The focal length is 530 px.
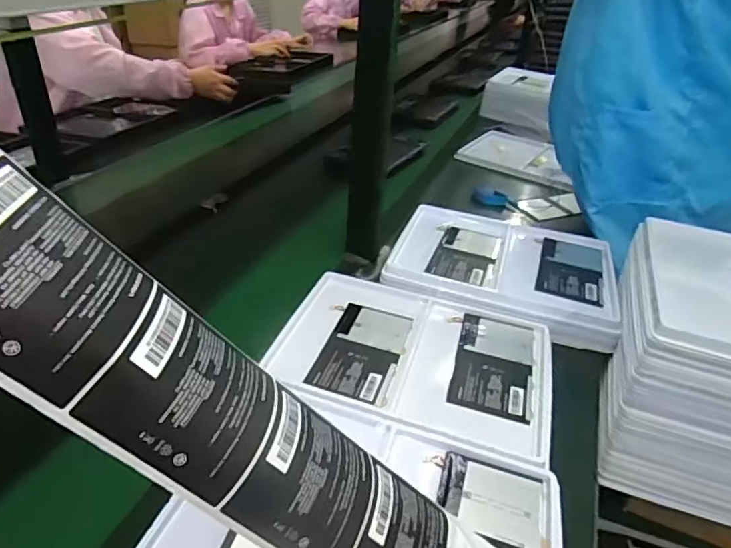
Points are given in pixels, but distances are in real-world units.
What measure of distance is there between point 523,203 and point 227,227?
62.6cm

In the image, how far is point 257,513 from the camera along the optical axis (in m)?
0.246

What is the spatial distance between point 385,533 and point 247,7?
85.46 inches

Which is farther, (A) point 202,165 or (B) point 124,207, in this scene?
(A) point 202,165

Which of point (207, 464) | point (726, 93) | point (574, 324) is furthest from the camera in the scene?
point (726, 93)

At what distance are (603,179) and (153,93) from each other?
1.125 metres

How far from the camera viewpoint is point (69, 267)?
20.1 cm

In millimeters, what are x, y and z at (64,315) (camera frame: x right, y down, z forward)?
(-116, 16, 195)

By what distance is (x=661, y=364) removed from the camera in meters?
0.561

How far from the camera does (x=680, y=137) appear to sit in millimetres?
881

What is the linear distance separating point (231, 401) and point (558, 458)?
0.418 meters

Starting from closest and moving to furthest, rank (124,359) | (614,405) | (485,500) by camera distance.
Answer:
(124,359) → (485,500) → (614,405)

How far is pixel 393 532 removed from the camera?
302 mm

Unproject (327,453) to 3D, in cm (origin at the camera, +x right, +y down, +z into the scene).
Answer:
(-2.1, 9.6, 28.1)

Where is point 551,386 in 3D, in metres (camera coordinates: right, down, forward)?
(0.216, 0.132, 0.632)

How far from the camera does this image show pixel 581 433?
23.26 inches

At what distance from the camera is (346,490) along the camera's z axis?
0.283 m

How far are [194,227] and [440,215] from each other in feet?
1.602

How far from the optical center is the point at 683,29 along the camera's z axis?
79.9cm

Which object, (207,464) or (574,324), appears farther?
(574,324)

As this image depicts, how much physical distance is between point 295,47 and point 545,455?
6.524 ft

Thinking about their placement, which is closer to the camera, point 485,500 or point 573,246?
point 485,500

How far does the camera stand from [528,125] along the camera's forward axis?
144.9 cm
